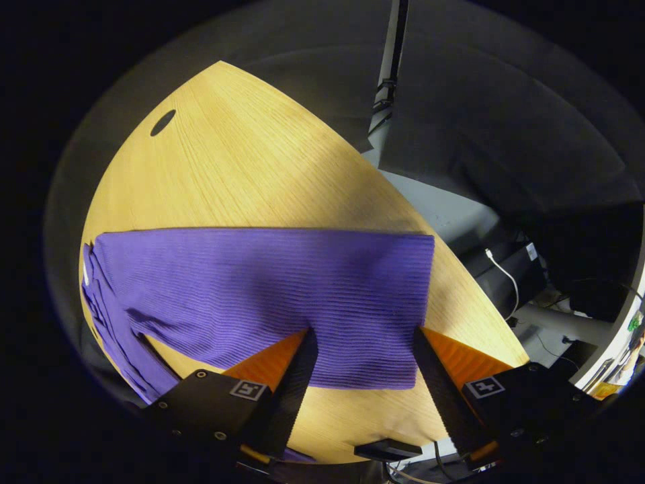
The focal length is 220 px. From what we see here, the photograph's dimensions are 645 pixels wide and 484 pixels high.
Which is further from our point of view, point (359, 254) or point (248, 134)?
point (248, 134)

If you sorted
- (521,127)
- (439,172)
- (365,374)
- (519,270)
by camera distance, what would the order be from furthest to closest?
(439,172)
(519,270)
(521,127)
(365,374)

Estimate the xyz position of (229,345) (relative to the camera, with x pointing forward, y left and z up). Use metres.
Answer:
(0.142, 0.078, -0.090)

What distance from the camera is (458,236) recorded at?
2.500 ft

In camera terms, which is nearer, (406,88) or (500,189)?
(406,88)

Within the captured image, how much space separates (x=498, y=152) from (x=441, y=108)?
0.20 metres

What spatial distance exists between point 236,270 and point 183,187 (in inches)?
4.34

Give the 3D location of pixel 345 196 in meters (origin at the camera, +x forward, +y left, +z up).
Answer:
(0.138, -0.014, 0.034)

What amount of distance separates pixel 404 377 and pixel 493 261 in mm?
595

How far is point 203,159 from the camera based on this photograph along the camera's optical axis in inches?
6.60

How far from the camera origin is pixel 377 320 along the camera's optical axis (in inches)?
4.93

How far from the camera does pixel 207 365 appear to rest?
5.81 inches

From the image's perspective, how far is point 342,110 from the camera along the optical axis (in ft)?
1.90

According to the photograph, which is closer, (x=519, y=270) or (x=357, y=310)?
(x=357, y=310)

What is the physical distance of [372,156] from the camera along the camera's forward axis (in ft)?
2.86

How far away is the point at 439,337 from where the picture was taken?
3.98 inches

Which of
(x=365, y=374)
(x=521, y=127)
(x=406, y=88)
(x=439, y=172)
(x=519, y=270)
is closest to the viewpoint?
(x=365, y=374)

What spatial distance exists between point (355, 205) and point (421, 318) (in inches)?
3.69

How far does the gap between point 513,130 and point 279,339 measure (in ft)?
1.91

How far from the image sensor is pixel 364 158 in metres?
0.14

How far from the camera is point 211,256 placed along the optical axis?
0.506 feet

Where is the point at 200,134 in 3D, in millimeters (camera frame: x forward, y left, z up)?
(175, 136, 127)

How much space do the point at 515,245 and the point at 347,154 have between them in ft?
2.35
